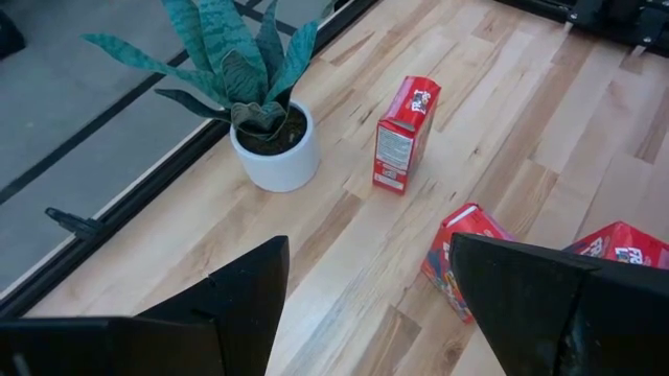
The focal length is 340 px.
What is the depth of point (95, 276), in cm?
38.6
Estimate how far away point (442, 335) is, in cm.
34.6
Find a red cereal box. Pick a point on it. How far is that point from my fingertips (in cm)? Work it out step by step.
Where the fingertips would meet: pixel (369, 250), depth ≈ 11.0 cm
Red cereal box: pixel (405, 123), depth ≈ 32.5 cm
Forward = object depth − fingertip depth = 32.5 − 11.0 = 21.5 cm
Right of the fingertips ≈ 5.4 cm
Down from the fingertips ≈ -8.4 cm
Total distance = √(forward² + right² + down²) = √(21.5² + 5.4² + (-8.4)²) = 23.7 cm
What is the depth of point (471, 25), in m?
0.58
